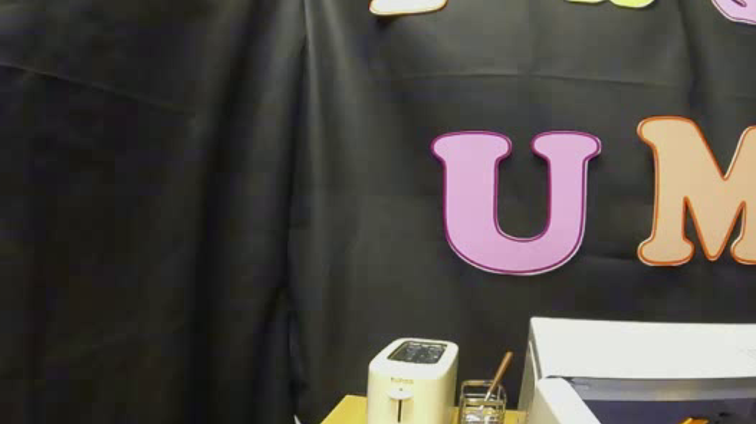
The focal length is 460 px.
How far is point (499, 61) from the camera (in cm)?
77.0
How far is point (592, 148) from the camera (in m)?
0.721
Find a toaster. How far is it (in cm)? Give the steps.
Pixel: (416, 365)
Endpoints: (366, 392), (454, 398)
Size in the image = √((454 − 366)² + (398 − 392)²) = 88 px
True size ≈ 12.7 cm
Depth = focal length × true size ÷ size in the image = 460 × 12.7 ÷ 88 = 66.4 cm
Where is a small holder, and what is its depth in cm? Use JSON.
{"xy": [479, 408], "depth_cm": 68.1}
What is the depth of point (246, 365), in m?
0.817
